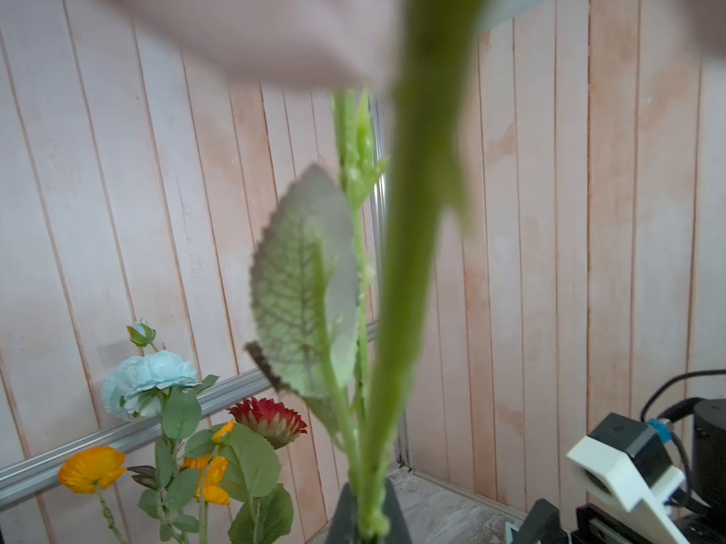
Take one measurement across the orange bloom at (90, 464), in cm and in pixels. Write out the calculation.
Physical size ≈ 4.1 cm
Edge pixels: (85, 451), (99, 486)
Apparent size = √((99 - 85)² + (486 - 451)²) = 38 px
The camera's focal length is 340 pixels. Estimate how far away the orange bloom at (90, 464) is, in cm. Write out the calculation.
Depth = focal length × physical size / apparent size = 340 × 4.1 / 38 = 36.7 cm
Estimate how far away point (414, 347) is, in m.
0.069
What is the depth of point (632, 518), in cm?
22.0
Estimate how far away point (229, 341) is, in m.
0.601
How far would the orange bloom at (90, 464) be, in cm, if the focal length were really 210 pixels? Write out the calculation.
Depth = focal length × physical size / apparent size = 210 × 4.1 / 38 = 22.7 cm
